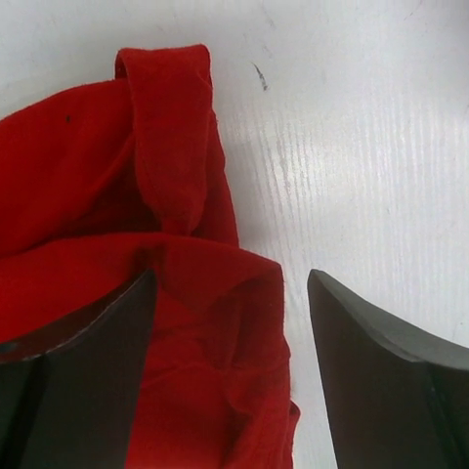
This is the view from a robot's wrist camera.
Ignoring sideways offset, the red cloth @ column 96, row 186 is ahead of the fingertips along the gripper's pointing direction by 3.8 centimeters.
